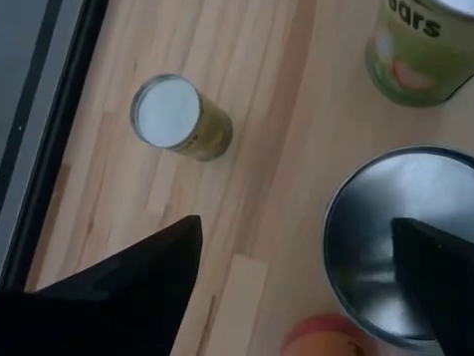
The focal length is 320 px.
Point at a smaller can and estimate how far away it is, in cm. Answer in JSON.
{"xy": [181, 125], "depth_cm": 28.5}
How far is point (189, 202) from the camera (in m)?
0.378
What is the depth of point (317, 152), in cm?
35.9
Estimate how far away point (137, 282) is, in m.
0.065
